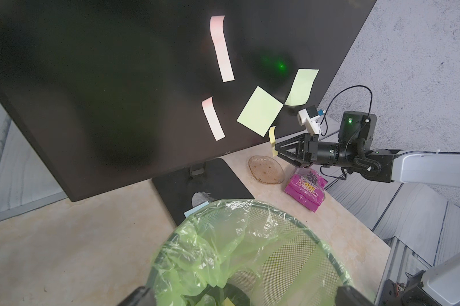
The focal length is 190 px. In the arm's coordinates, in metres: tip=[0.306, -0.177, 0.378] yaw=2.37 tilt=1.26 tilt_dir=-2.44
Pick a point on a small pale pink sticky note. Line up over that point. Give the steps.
Small pale pink sticky note: pixel (216, 23)
Spot straight below the gripper: below the picture
Offset right in the picture ~ -0.039 m
Offset up in the picture ~ 0.261 m
Picture right, in the arm's axes = (cos(yaw), sin(yaw)) = (cos(2.37), sin(2.37)) = (-0.717, 0.697)
Picture up, in the arm's axes = (-sin(yaw), cos(yaw)) = (-0.697, -0.717)
Move = offset right * picture right + offset up * picture up = -0.039 * (-0.717, 0.697) + 0.261 * (-0.697, -0.717) = (-0.154, -0.214) m
Goal = tip + move = (0.306, -0.177) + (-0.154, -0.214) = (0.152, -0.391) m
Distance to move = sqrt((-0.154)**2 + (-0.214)**2) = 0.264 m
Lined up before the move (within 0.02 m)? 0.264 >= 0.02, so no
